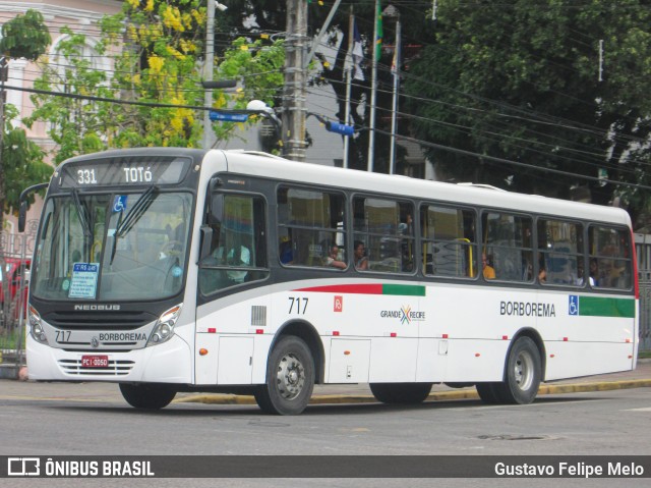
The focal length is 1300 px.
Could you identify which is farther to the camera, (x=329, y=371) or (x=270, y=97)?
(x=270, y=97)

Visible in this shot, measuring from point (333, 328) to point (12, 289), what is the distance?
833cm

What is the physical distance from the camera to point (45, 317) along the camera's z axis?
15.2 metres

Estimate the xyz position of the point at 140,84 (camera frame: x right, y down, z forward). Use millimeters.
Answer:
(-4563, -3947, 32188)

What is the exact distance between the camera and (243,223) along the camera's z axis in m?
15.3

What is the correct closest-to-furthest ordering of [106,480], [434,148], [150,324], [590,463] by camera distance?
1. [106,480]
2. [590,463]
3. [150,324]
4. [434,148]

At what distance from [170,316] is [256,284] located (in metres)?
1.32

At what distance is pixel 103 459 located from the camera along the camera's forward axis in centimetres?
1000

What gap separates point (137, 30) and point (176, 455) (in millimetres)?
23538

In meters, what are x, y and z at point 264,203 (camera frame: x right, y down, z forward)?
(-0.72, -0.48, 15.52)

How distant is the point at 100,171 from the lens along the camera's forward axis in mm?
15570

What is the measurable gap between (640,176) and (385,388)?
19.5 meters

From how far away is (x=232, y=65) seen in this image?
31.7 m

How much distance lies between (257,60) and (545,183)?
395 inches

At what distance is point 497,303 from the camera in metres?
19.6

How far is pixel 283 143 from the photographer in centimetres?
2172

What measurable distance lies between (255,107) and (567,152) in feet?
47.4

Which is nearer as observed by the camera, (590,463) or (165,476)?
(165,476)

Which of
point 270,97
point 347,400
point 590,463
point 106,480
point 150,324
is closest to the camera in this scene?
point 106,480

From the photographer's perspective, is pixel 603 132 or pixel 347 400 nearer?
pixel 347 400

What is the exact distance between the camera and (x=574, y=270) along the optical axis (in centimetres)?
2138

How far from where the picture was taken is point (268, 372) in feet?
50.5

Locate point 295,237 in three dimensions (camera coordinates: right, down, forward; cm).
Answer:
(-37, -7, 1598)
